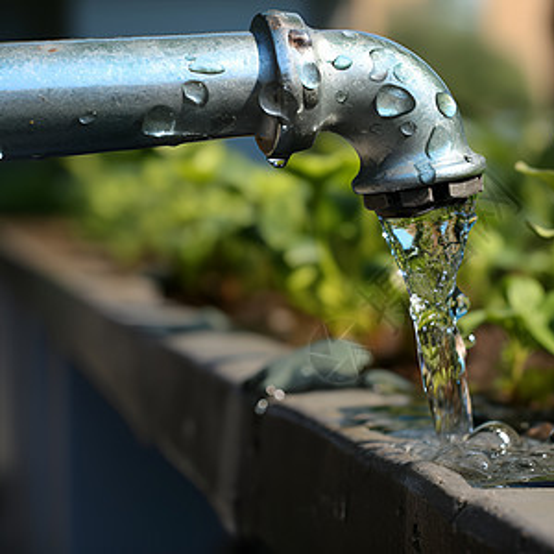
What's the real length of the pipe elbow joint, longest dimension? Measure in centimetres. I'd guess 6.1cm.
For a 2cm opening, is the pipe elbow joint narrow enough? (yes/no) No
